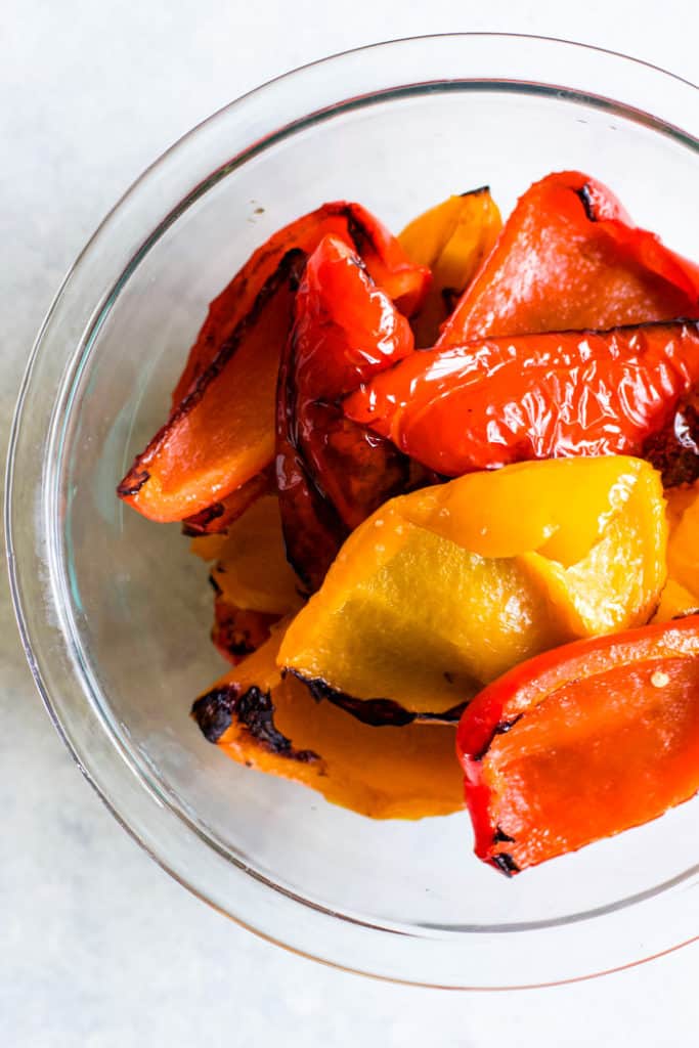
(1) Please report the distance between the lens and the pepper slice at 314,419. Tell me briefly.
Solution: Maybe 35.4 cm.
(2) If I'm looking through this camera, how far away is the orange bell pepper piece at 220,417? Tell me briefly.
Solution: 37.3 cm or so.
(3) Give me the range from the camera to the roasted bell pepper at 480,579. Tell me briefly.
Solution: Around 34.6 cm.
